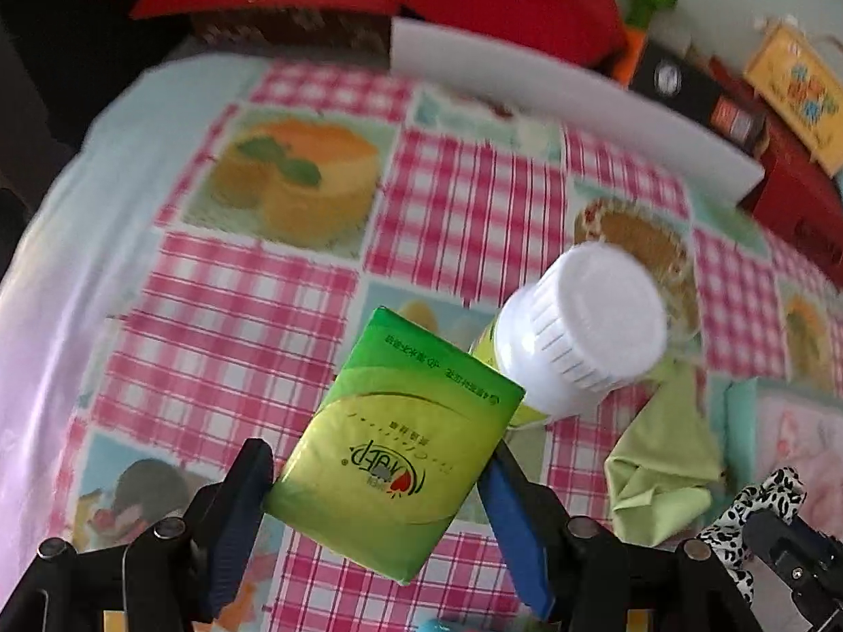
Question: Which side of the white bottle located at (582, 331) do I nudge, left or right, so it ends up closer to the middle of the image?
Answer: right

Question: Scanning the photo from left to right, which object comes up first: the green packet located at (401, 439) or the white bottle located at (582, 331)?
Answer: the green packet

